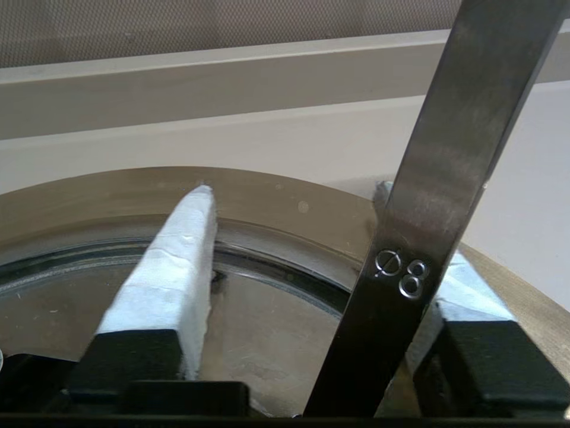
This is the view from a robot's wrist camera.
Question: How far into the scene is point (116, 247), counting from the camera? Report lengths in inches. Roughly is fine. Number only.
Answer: 5

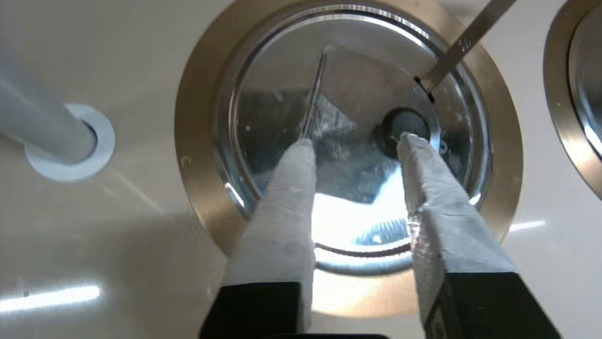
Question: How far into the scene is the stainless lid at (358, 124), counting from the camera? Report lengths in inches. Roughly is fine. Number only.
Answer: 13

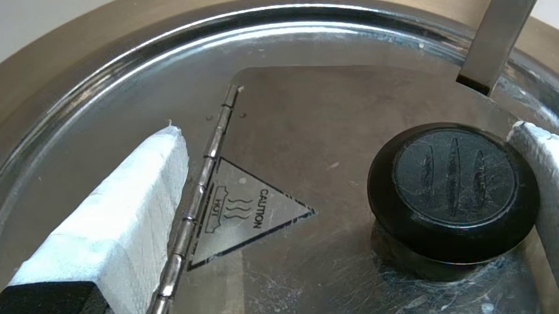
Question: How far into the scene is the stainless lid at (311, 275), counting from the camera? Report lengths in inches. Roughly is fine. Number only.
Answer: 5

